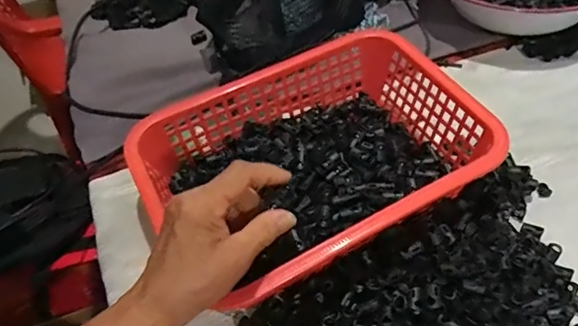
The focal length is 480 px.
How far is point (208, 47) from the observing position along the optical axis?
64.9 centimetres

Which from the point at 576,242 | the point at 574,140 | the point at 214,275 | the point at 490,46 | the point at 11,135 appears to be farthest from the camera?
the point at 11,135

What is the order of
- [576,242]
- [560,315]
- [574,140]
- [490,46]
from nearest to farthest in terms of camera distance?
[560,315], [576,242], [574,140], [490,46]

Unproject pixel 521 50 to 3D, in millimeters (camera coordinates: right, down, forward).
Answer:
(293, -140, 608)

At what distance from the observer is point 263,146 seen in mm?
484

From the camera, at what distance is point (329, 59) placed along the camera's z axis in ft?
1.689

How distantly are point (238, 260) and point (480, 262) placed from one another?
20.8cm

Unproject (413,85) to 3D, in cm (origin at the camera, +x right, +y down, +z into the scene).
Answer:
(13.0, -7.9, 50.4)

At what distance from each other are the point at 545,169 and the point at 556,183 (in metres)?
0.018

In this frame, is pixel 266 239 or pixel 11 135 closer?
pixel 266 239

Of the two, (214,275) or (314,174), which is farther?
(314,174)

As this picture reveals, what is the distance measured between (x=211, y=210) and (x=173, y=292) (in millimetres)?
55

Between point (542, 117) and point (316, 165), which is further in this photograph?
point (542, 117)

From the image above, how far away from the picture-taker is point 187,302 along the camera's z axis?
11.75 inches

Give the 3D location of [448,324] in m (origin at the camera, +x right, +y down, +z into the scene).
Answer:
(0.126, 0.128, 0.365)

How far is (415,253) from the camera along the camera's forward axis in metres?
0.398

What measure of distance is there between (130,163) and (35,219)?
1.249 feet

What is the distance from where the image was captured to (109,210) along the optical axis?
498 millimetres

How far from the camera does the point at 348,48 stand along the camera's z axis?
1.689ft

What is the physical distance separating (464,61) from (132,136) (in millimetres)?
410

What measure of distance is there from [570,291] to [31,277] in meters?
0.685

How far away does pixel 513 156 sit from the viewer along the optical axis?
1.639ft

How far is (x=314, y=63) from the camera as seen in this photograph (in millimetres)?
512
